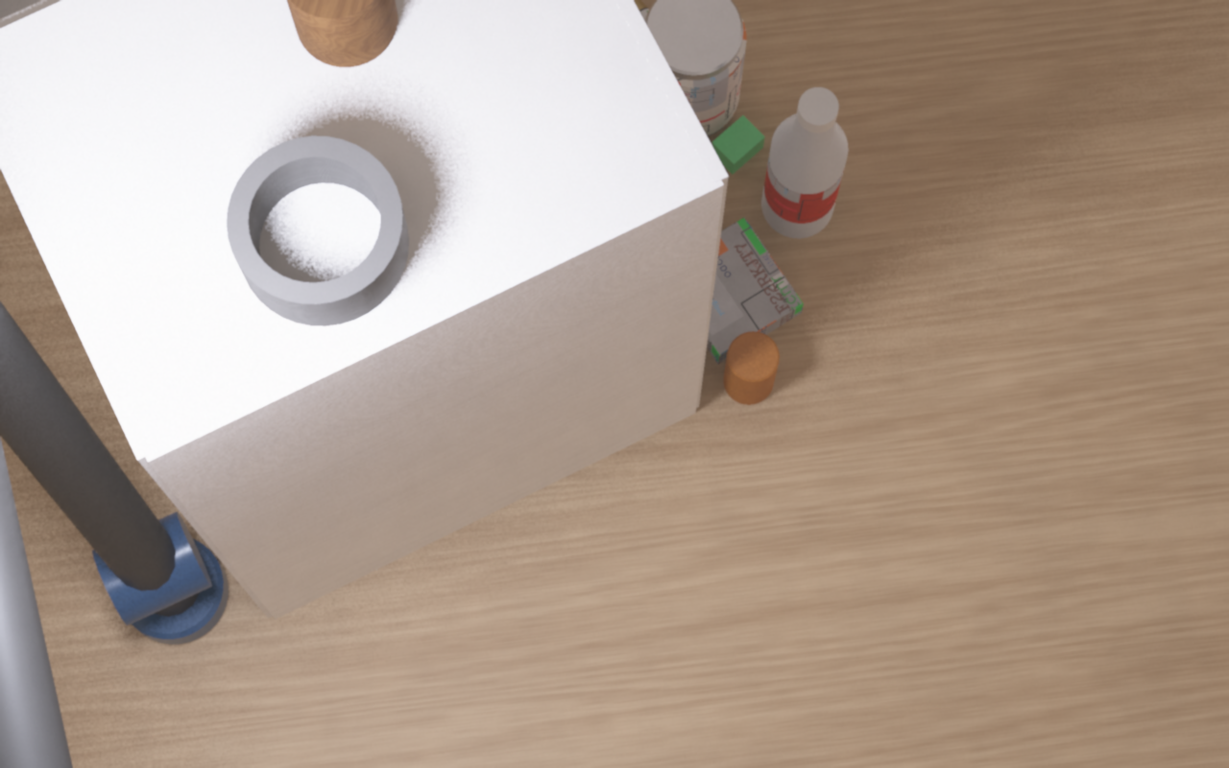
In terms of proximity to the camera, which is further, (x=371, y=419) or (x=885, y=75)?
(x=885, y=75)

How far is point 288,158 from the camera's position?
1496 millimetres

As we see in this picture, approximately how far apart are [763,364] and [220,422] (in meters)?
0.629

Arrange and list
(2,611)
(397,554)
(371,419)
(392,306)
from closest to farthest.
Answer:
(2,611)
(392,306)
(371,419)
(397,554)

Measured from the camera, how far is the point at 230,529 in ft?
5.689

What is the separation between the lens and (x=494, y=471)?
194.9 centimetres

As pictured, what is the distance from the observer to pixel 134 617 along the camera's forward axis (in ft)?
6.369

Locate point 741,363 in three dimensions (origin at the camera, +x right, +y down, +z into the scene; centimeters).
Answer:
(10.0, -1.6, 203.0)

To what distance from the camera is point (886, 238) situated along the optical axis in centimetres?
213.8

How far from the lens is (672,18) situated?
2.029 meters

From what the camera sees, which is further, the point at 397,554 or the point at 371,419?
the point at 397,554

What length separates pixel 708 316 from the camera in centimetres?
183.7

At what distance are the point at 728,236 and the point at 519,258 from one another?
0.598 meters

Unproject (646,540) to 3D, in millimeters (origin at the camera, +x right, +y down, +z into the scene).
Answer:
(26, 125, 2076)

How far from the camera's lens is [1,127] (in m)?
1.552

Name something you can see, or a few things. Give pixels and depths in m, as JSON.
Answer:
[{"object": "box", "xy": [747, 291], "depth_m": 2.096}, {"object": "block", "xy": [738, 144], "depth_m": 2.130}]

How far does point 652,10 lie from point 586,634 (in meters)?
0.496

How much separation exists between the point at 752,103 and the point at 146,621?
25.80 inches
